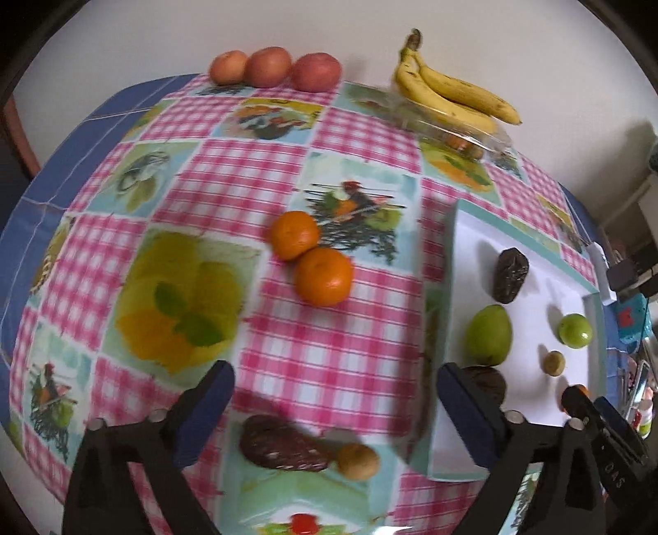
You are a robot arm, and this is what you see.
- With the spot at pixel (125,384) as zero, what's the depth of the spot at pixel (489,270) in cm? Roughly is fine. Digits only.
= 8
- From the camera's point of view, is the spot at pixel (307,427) or the spot at pixel (339,176) farther away?
= spot at pixel (339,176)
- Give me the depth of the spot at pixel (286,296). In cm, please. Roughly is fine. Digits only.
= 18
- Is the spot at pixel (241,419) more than 6 centimetres from where the picture was taken? True or false?
= true
- What's the distance to the spot at pixel (309,445) from the camera position in cm? Roughly is fine. Digits only.
= 12
